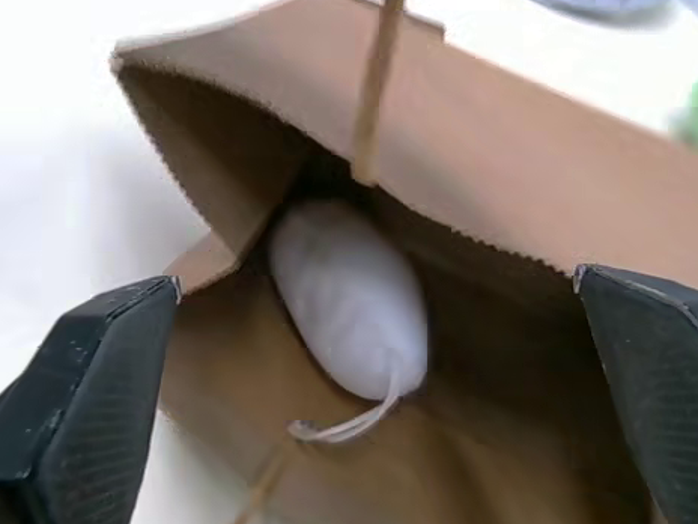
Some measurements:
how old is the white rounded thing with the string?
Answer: can't tell from the photo
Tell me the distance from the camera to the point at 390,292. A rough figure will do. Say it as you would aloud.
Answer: Twenty centimetres
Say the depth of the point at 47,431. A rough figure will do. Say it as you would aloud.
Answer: Six centimetres
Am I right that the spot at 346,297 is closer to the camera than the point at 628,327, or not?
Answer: No
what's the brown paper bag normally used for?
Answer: carrying or holding items
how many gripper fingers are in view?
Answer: There are two gripper fingers in view.
